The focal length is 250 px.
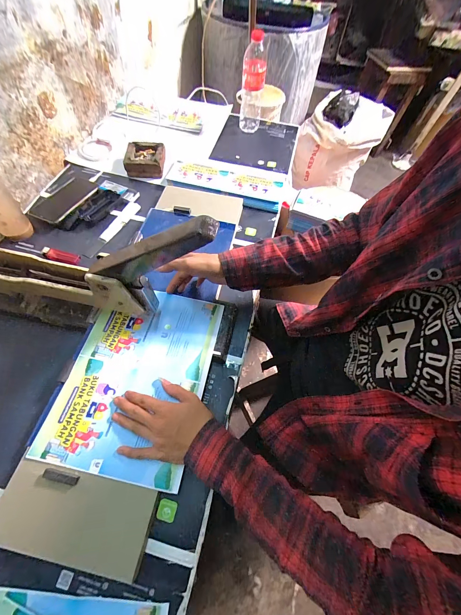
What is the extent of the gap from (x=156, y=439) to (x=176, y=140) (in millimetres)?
878

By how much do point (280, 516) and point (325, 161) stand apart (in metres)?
1.687

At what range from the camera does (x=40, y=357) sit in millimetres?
444

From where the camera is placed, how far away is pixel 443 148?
24.2 cm

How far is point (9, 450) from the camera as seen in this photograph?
15.11 inches

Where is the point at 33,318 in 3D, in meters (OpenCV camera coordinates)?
(-0.369, 0.020, 0.461)

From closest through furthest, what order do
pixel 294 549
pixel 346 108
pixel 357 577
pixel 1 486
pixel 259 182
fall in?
1. pixel 357 577
2. pixel 294 549
3. pixel 1 486
4. pixel 259 182
5. pixel 346 108

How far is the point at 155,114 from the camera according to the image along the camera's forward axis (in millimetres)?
777

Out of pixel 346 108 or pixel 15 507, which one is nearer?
pixel 15 507

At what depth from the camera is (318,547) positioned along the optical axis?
0.252 metres

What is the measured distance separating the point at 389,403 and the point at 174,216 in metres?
0.547

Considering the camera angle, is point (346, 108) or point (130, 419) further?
point (346, 108)

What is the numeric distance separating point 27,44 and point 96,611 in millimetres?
1001

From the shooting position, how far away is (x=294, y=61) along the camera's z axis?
3.980ft

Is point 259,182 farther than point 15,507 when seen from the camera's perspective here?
Yes

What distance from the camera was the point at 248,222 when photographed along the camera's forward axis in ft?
2.053

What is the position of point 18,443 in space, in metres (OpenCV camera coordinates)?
(-0.333, 0.214, 0.388)

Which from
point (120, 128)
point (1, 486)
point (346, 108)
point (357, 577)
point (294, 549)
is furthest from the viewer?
point (346, 108)

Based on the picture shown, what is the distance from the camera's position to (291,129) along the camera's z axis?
857 millimetres

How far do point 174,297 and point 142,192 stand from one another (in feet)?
1.144

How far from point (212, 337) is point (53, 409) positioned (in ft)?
0.889

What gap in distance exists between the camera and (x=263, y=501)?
0.286 meters

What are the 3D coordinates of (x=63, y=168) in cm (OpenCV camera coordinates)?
(-46.8, -38.9, 69.1)
